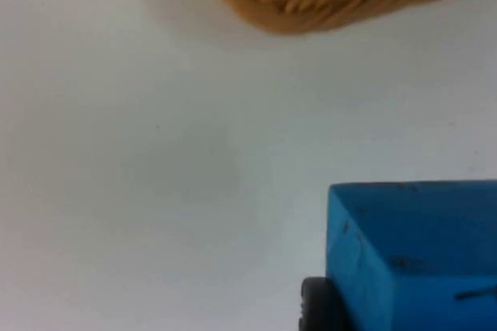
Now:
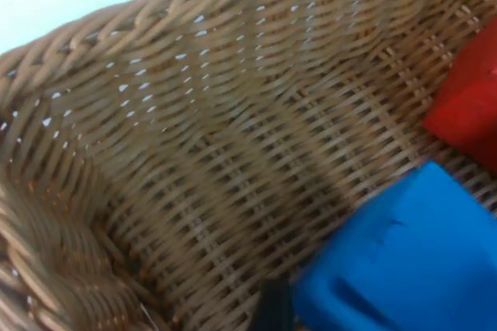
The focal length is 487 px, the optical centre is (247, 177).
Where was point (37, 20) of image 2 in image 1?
out of view
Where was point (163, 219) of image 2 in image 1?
out of view
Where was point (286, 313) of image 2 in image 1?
on the gripper
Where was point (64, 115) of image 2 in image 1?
out of view
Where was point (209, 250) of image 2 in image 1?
out of view
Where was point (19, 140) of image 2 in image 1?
out of view
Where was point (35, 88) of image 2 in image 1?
out of view
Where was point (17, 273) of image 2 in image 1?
out of view
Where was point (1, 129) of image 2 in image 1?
out of view
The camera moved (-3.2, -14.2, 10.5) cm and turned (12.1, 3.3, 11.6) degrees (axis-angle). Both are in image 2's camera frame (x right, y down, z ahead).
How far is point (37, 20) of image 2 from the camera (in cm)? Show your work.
Match in image 1: out of view, so can't triangulate
Depth by eye ≈ 21.1 cm
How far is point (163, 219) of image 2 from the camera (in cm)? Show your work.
Match in image 1: out of view, so can't triangulate
Depth by eye ≈ 17.9 cm
